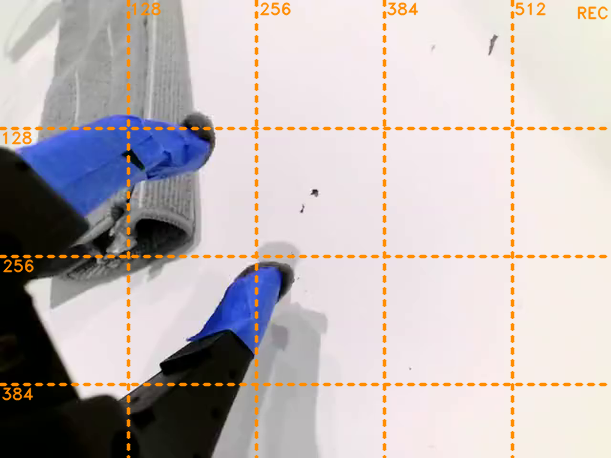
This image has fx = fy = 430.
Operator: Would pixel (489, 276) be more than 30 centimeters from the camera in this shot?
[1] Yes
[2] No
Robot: 2
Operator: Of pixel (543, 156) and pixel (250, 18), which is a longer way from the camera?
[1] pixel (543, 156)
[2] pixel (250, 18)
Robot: 2
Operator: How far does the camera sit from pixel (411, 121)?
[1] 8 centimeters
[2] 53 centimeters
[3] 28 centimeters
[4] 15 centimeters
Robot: 4
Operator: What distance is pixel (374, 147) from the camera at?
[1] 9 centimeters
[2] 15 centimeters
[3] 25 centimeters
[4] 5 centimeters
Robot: 2
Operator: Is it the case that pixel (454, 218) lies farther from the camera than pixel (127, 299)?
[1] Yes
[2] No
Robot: 2
